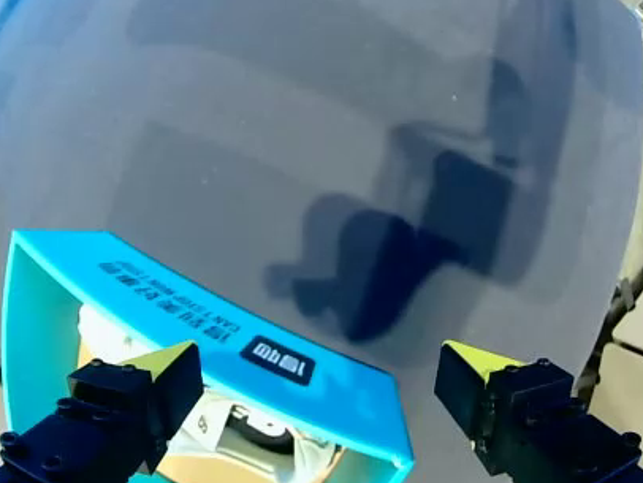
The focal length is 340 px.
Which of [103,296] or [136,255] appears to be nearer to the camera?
[103,296]

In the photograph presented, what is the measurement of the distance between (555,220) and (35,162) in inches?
27.50

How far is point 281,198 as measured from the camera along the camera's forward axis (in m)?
0.33

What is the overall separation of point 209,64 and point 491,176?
1.092ft

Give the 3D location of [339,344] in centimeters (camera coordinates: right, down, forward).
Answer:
(1.8, 10.2, 32.1)

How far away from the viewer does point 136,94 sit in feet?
1.12

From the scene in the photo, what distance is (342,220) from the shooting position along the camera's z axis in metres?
0.32

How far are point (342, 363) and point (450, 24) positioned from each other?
382mm

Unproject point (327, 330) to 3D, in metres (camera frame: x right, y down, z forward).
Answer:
(0.005, 0.087, 0.322)

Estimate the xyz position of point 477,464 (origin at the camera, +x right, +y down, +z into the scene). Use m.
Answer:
(0.188, 0.276, 0.309)

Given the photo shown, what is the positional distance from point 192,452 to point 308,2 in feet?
1.56

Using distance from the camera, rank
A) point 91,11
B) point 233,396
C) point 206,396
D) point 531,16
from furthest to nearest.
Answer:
point 91,11, point 531,16, point 206,396, point 233,396

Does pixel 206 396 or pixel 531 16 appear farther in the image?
pixel 531 16

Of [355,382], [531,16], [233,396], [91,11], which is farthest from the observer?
[91,11]

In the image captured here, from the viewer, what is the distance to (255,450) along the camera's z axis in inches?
9.95

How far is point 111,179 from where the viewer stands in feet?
1.13

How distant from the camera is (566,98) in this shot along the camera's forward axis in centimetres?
29.1

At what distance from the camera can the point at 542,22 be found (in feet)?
0.95

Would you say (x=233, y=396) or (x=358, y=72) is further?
(x=358, y=72)

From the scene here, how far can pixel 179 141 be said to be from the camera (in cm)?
33.5

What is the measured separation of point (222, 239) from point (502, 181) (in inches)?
11.55

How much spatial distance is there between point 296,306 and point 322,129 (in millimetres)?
177

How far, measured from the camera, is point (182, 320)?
0.24m
